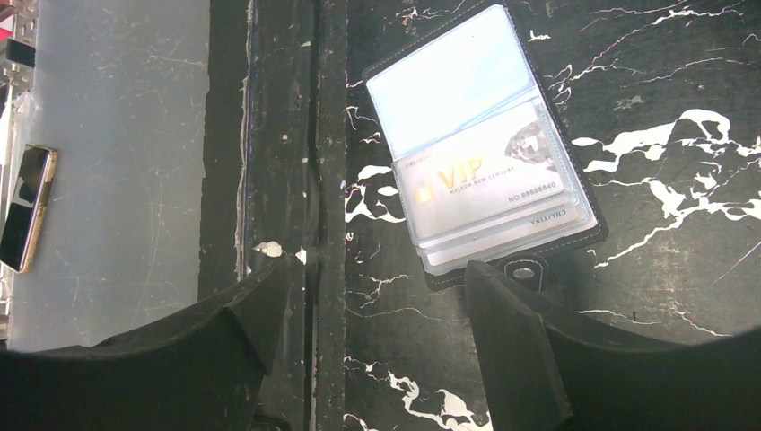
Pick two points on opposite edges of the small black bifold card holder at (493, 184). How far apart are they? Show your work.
True span ~ 9.9 cm
Edge pixels: (397, 184), (556, 113)
Span in the image = sqrt((556 - 397)**2 + (184 - 113)**2) = 174 px
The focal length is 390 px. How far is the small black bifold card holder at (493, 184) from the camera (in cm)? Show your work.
Distance from the camera = focal length * true span / span in the image = 390 * 9.9 / 174 = 22.2 cm
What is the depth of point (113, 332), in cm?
40.2
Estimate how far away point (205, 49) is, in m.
0.369
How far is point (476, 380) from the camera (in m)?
0.226
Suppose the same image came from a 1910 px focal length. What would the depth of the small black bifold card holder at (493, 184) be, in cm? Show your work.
Distance from the camera = focal length * true span / span in the image = 1910 * 9.9 / 174 = 108.7 cm
